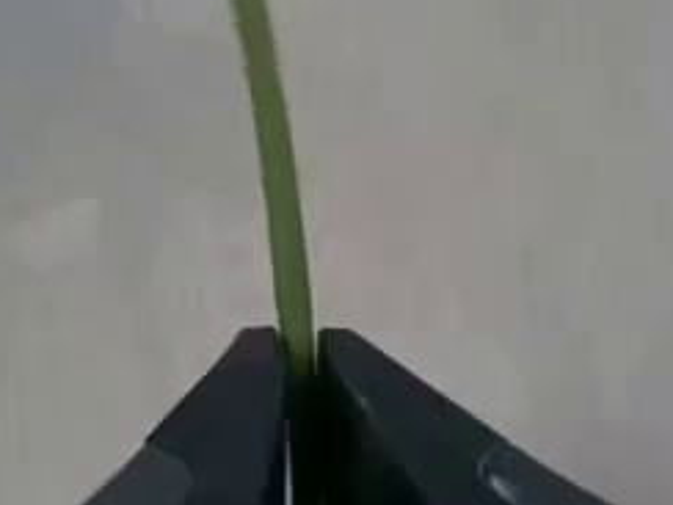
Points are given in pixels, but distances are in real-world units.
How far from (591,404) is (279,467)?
15.4 cm

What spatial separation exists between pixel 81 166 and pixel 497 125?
121 millimetres

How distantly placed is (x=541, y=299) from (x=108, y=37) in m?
0.155

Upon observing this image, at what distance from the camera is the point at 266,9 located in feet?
0.872

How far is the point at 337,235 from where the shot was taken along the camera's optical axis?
0.240 meters

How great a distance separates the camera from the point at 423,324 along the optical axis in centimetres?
22.8

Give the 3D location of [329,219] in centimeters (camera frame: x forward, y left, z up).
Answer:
(24.2, 0.3, 0.9)

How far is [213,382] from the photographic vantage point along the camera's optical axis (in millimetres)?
89

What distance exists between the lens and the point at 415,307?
9.03 inches

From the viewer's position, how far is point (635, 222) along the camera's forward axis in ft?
0.743

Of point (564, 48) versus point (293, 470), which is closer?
point (293, 470)

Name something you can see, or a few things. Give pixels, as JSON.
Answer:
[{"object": "green stem", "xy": [285, 219]}]

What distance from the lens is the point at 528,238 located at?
230mm

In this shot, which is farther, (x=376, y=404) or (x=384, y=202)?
(x=384, y=202)

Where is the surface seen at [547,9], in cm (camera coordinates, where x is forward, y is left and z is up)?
(25.0, -5.6, 6.6)

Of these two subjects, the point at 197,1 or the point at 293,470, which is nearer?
the point at 293,470

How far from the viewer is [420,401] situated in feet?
0.283

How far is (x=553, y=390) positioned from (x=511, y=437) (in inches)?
0.57
